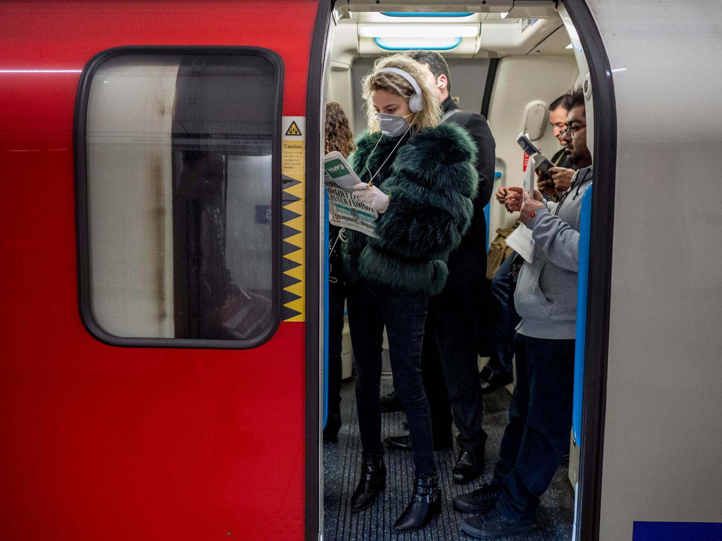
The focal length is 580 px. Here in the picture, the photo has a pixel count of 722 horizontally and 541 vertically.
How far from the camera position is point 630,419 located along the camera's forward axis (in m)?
1.75

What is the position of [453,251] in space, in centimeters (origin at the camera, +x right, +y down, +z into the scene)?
(43, -9, 267)

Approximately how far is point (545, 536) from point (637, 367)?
1.01 meters

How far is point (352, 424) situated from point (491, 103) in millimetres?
2418

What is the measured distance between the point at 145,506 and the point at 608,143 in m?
1.79

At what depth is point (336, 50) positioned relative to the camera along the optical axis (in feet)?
12.3

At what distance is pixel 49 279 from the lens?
68.5 inches

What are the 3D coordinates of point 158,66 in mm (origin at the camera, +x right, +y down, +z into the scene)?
(-636, -642, 1793)

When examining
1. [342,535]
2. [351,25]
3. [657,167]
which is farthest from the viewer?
[351,25]

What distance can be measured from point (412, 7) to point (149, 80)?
942 mm

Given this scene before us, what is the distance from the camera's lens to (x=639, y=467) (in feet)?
5.78

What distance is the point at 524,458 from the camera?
221 cm

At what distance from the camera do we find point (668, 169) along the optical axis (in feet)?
5.46

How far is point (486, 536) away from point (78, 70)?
222 centimetres

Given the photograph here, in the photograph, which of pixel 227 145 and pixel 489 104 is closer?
pixel 227 145

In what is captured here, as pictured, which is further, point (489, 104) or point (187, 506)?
point (489, 104)

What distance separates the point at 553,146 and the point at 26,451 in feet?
12.0

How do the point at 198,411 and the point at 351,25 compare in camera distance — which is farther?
the point at 351,25

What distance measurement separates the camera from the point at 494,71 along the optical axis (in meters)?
3.98

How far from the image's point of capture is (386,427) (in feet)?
10.9

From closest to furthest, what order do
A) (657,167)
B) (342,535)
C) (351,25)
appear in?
(657,167), (342,535), (351,25)

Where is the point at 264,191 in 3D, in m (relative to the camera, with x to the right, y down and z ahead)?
(-0.29, -0.24, 1.74)

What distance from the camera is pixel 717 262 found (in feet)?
5.54
